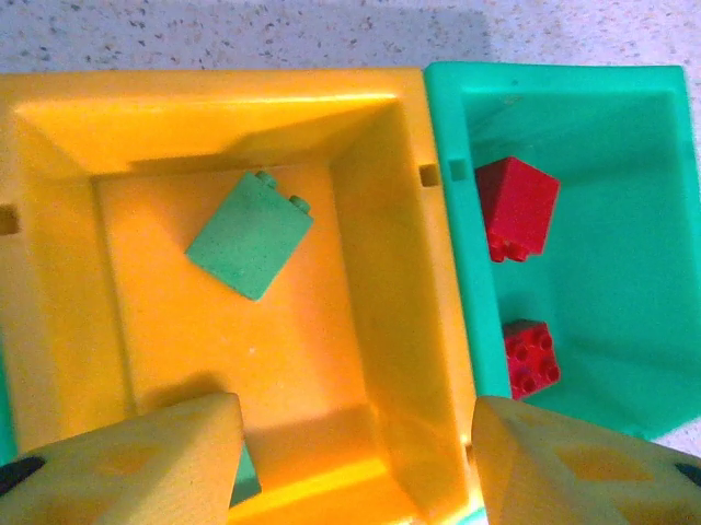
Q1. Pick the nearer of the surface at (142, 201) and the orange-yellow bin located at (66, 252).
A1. orange-yellow bin located at (66, 252)

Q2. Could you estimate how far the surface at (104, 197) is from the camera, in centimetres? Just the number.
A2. 16.7

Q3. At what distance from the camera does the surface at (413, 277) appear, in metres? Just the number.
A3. 0.145

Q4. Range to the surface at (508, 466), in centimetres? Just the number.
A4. 7.3

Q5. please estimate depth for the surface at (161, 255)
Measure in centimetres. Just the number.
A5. 17.4

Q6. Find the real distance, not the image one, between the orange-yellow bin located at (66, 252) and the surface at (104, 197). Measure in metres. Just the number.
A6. 0.054

